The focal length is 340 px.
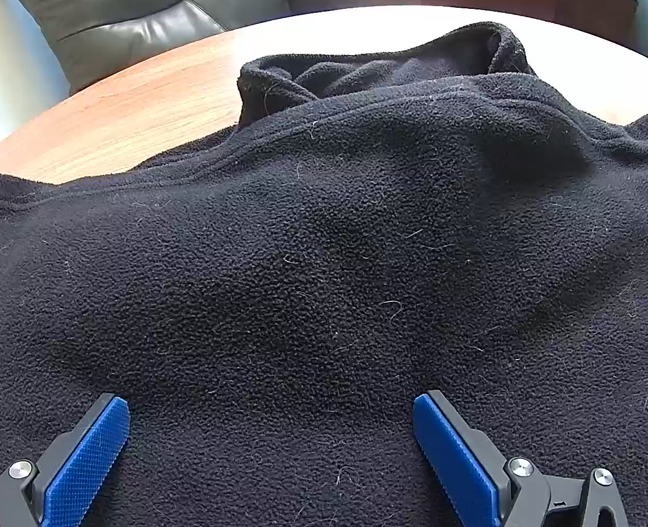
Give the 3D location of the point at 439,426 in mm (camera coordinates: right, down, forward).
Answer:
(38, 49, 94)

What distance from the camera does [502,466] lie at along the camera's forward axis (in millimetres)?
69

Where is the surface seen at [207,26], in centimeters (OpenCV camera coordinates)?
(-26.3, -60.6, 67.3)

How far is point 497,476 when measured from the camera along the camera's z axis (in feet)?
0.212

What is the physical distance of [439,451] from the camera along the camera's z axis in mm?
91

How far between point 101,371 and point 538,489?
153mm

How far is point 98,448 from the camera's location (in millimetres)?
76

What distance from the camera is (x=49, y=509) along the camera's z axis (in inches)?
1.68

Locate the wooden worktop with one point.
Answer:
[132,98]

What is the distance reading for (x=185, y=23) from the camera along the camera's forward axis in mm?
640

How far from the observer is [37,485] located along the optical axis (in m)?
0.046

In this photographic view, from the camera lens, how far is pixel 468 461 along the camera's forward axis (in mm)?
74
